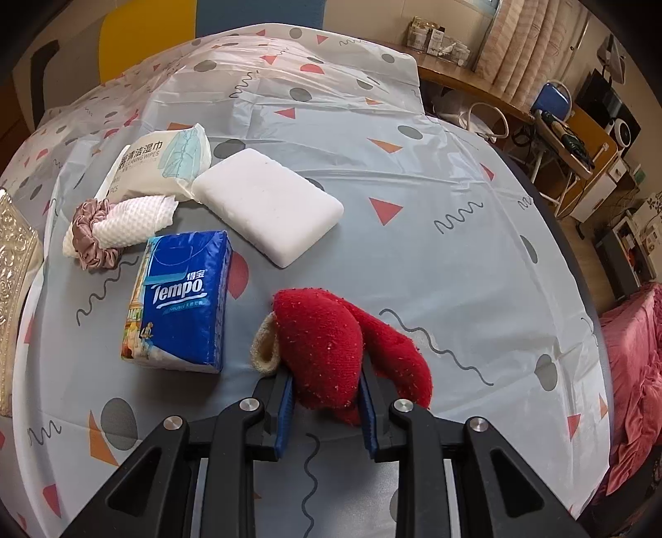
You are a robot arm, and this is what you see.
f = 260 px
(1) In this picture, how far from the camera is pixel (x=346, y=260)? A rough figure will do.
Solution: 16 centimetres
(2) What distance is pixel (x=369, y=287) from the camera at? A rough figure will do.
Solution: 15 centimetres
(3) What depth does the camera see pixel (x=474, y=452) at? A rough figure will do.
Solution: 5 centimetres
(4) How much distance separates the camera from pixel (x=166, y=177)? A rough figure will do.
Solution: 14 centimetres
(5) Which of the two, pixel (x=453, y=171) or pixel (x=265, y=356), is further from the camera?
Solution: Pixel (x=453, y=171)
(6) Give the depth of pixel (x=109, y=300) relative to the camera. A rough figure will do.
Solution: 13 centimetres
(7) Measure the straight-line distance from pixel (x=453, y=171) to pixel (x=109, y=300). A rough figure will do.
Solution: 32 centimetres
